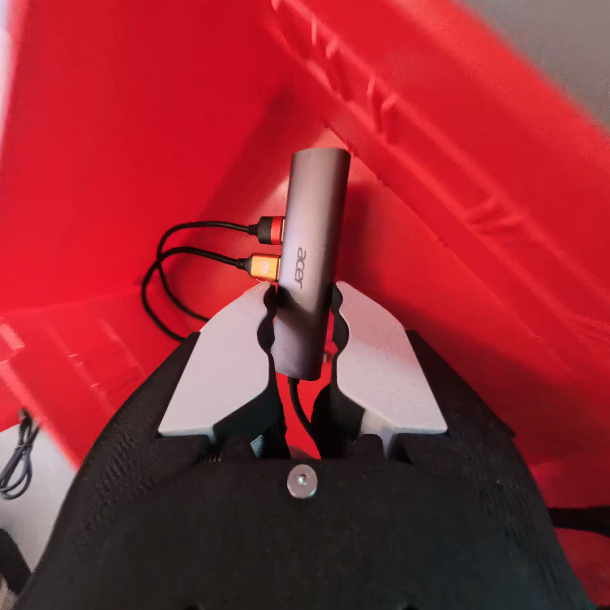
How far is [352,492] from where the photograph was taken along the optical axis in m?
0.048

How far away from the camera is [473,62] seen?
0.042m

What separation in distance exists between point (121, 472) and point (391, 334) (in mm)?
83

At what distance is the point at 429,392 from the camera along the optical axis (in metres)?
0.071

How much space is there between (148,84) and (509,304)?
193 millimetres

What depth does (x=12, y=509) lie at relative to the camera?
0.540m

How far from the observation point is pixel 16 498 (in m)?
0.516

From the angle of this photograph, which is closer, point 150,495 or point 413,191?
point 150,495

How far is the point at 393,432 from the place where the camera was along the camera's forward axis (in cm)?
6.2

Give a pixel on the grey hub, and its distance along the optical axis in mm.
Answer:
[310, 264], 121 mm

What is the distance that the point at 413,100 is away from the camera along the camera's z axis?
62mm

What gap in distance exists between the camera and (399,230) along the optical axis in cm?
14.7

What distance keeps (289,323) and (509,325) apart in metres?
0.118

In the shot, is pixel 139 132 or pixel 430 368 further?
pixel 139 132

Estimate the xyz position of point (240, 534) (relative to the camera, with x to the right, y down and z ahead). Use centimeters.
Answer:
(-1.1, 3.8, 4.3)

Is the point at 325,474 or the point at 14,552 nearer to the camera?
the point at 325,474

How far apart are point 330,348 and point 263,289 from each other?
77 millimetres

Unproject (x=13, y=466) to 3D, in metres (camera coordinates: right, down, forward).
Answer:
(-0.454, 0.251, 0.399)
